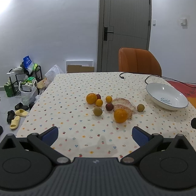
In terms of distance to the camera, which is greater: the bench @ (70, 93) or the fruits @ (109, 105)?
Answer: The bench.
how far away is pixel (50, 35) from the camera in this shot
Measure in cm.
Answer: 150.5 centimetres.
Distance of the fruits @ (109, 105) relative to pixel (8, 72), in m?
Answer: 2.100 metres.
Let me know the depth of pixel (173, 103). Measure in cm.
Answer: 41.0 centimetres.
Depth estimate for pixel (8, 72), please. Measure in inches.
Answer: 60.4 inches.
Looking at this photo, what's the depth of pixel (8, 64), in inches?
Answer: 64.0 inches.
